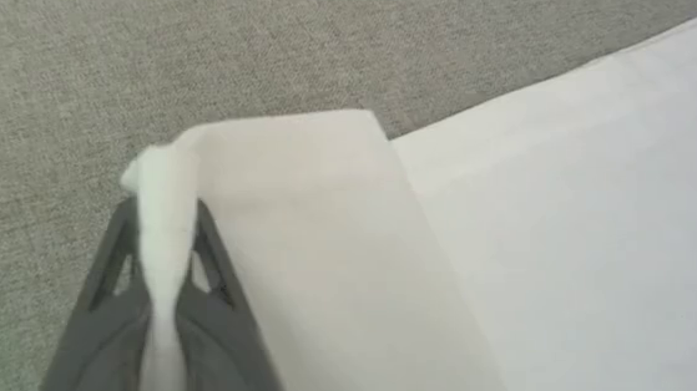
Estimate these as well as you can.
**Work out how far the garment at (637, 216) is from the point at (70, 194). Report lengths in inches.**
5.6 in

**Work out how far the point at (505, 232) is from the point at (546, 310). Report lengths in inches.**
0.8 in

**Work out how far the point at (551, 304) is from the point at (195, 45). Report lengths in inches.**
4.3 in

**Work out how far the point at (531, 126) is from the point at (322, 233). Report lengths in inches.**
2.7 in

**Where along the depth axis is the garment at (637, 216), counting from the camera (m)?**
0.179 m

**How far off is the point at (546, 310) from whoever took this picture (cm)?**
15.7 cm

